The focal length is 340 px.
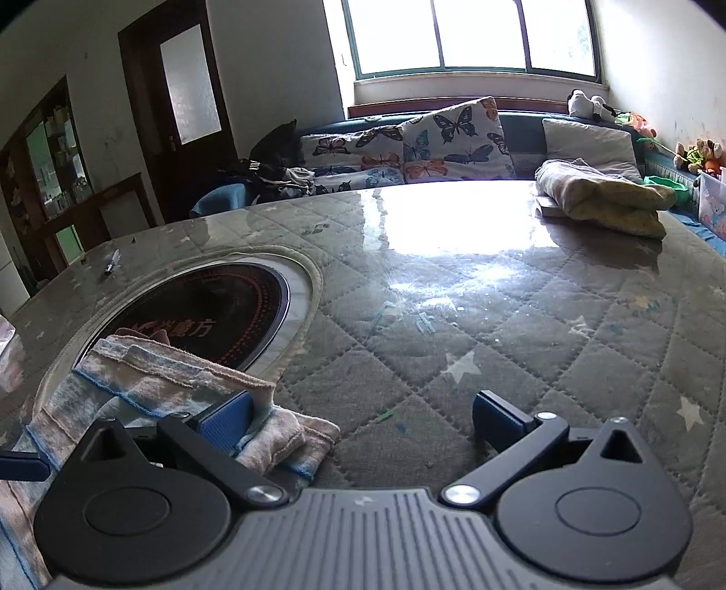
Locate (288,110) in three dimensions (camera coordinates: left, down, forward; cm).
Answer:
(46.7, -126.8, 178.7)

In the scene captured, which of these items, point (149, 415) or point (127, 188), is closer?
point (149, 415)

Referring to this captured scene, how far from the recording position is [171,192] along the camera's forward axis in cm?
238.1

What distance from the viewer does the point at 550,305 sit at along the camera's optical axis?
0.21 m

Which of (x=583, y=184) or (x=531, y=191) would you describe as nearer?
(x=583, y=184)

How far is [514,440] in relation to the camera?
0.324 feet

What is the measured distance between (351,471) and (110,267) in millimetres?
527

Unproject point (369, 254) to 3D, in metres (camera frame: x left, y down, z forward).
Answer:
(-0.005, -0.055, 0.309)

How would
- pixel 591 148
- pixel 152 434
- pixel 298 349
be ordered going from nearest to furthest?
pixel 152 434 → pixel 298 349 → pixel 591 148

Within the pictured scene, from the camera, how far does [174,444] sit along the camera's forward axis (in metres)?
0.07

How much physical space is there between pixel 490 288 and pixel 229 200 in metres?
1.41

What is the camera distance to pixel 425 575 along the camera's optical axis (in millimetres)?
34

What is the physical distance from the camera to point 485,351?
7.25 inches

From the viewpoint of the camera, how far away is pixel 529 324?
0.20 meters

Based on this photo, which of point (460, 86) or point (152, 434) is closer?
point (152, 434)

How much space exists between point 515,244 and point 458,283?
0.292 ft

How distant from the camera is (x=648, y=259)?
0.23 metres

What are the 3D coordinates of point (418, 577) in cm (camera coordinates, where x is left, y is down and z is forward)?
(-0.7, 3.5, 3.4)

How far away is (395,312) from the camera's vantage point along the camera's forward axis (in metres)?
0.23

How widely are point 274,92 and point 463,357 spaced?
217.9 centimetres

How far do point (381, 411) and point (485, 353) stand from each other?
6.9 centimetres

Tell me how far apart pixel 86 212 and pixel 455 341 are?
2899 mm

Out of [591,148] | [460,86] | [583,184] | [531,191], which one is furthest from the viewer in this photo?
[460,86]
